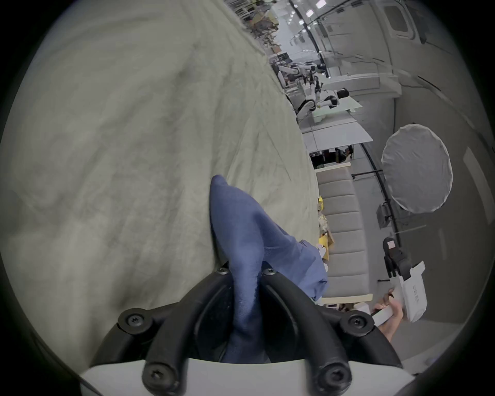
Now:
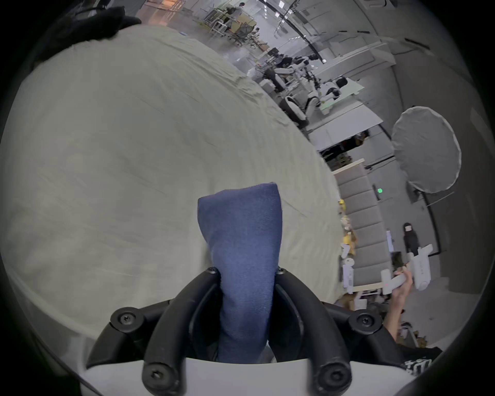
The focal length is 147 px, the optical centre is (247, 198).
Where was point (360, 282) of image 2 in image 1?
[331, 294]
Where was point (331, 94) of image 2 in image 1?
[328, 101]
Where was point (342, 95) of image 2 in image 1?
[339, 107]
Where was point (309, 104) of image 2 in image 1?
[304, 105]
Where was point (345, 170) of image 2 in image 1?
[329, 170]
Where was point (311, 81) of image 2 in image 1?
[312, 85]
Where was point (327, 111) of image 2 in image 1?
[318, 119]
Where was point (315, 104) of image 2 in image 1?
[309, 108]
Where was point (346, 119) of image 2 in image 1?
[335, 131]
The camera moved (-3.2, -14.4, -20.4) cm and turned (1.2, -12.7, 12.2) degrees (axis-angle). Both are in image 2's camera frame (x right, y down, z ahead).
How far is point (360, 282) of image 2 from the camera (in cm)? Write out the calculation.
Same point in image 1: (331, 294)
Lens distortion: too large to triangulate
Depth ≈ 80.1 cm
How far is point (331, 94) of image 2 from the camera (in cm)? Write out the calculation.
Same point in image 1: (328, 101)
Lens distortion: too large to triangulate
Depth ≈ 192.5 cm
